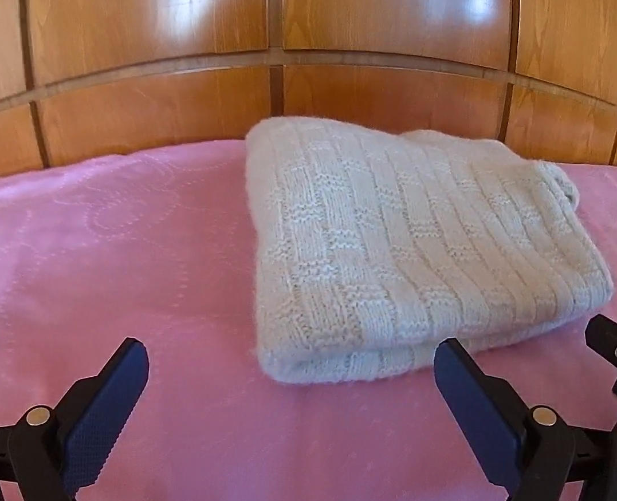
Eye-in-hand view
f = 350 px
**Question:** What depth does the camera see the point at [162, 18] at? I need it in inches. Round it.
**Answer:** The depth is 15 inches.

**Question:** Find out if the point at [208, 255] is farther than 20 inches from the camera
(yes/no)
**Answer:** No.

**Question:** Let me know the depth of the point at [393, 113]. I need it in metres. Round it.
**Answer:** Estimated at 0.50 metres.

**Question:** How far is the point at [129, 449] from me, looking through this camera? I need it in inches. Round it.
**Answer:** Roughly 5 inches.

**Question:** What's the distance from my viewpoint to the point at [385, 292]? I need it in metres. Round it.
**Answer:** Its depth is about 0.15 metres.

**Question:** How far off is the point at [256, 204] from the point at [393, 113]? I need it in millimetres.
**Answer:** 391 millimetres

